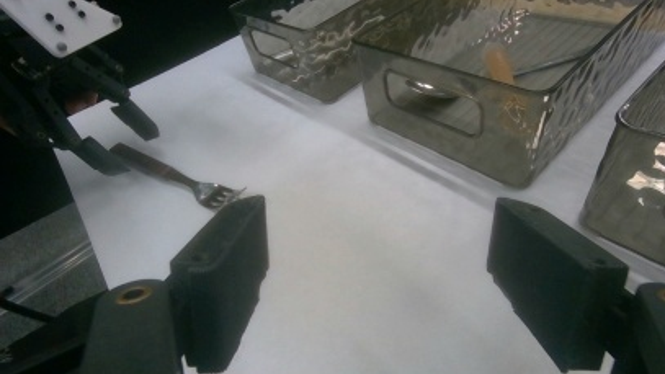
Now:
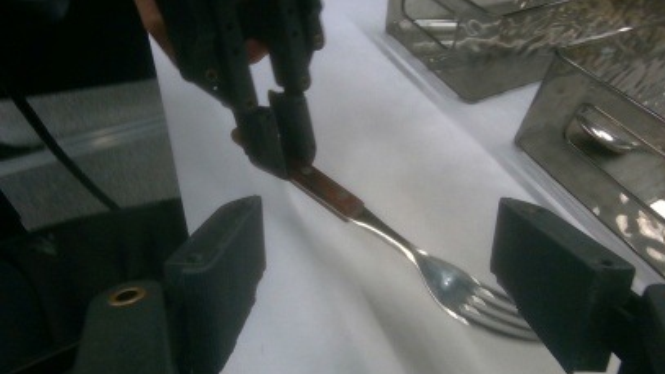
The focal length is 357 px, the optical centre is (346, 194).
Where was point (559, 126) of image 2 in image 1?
[384, 93]
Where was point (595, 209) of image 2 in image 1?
[436, 147]
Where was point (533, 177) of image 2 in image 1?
[389, 141]
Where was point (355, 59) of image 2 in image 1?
[233, 102]
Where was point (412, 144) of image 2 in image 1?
[288, 152]
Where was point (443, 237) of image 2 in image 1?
[321, 213]
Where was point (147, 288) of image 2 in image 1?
on the gripper
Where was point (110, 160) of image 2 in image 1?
[80, 278]
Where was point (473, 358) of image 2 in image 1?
[354, 295]
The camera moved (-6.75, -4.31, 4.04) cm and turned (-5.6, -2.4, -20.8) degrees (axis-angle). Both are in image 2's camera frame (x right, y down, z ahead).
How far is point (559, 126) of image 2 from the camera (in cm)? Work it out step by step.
Same point in image 1: (384, 93)
Lens distortion: small
With the camera's turn undone = (384, 93) rotated by (5.6, 2.4, 20.8) degrees = (441, 78)
Disparity in x = 441 - 559 = -118 px
Pixels from centre = 441 - 346 = 95 px
Depth = (focal length * move right - pixels from centre * move ahead) / disparity = (357 * (-6.75) - 95 * 4.04) / (-118) = (-2409.75 - 383.8) / (-118) = -2793.55 / (-118) = 23.7 cm
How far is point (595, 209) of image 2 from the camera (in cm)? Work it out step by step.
Same point in image 1: (436, 147)
Lens distortion: small
With the camera's turn undone = (436, 147) rotated by (5.6, 2.4, 20.8) degrees = (471, 150)
Disparity in x = 471 - 595 = -124 px
Pixels from centre = 471 - 346 = 125 px
Depth = (focal length * move right - pixels from centre * move ahead) / disparity = (357 * (-6.75) - 125 * 4.04) / (-124) = (-2409.75 - 505) / (-124) = -2914.75 / (-124) = 23.5 cm
